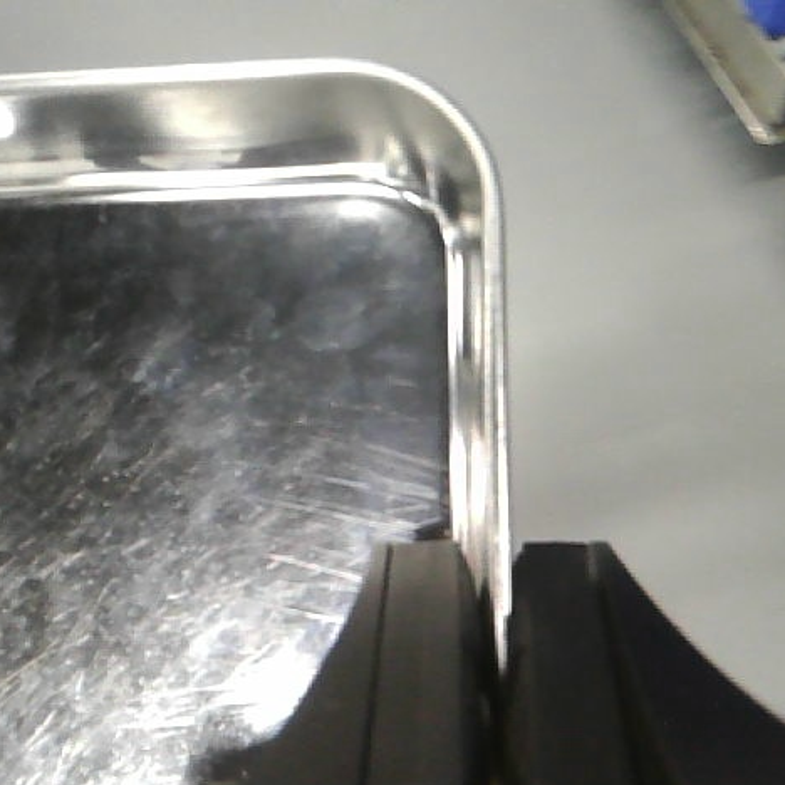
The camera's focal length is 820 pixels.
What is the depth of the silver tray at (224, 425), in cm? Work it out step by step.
True size ≈ 13.0 cm
Endpoints: (224, 66), (224, 750)
Size in the image = 750 - 66 = 684 px
Distance from the camera = focal length * true size / size in the image = 820 * 13.0 / 684 = 15.6 cm
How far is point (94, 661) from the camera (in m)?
0.151
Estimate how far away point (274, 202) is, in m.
0.174
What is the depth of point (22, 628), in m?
0.152
